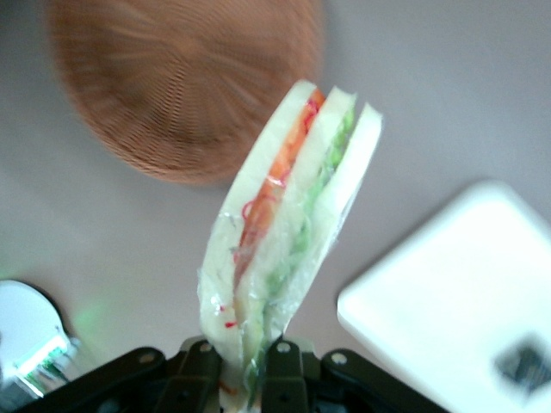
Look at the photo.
how far is it the point at [20, 172] to the point at [134, 87]
Answer in millimetres. Tell me briefly.
Answer: Roughly 249 millimetres in a straight line.
how far between the point at [430, 114] and the point at [110, 328]
Answer in millimetres. Tell me briefly.
Answer: approx 603 millimetres
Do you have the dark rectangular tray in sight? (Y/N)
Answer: N.
depth of the basket near [185, 86]
Answer in millimetres. Answer in a sentence.
Answer: That's 397 millimetres.
Depth-wise, the wrapped sandwich near [293, 224] or the point at [516, 356]: which comes first? Tell me briefly.
Answer: Closer: the wrapped sandwich near [293, 224]
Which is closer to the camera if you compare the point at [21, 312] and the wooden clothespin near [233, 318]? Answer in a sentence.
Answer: I can't see the wooden clothespin here.
